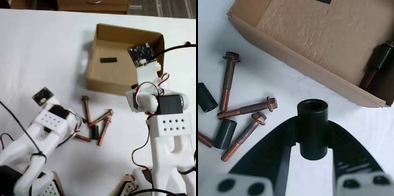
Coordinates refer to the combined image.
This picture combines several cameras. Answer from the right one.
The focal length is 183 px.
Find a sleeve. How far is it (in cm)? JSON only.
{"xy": [312, 122], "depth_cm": 11.8}
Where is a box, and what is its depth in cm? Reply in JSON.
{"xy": [307, 68], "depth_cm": 21.5}
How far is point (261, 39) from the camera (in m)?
0.20
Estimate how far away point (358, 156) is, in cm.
9.7
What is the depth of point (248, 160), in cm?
9.1
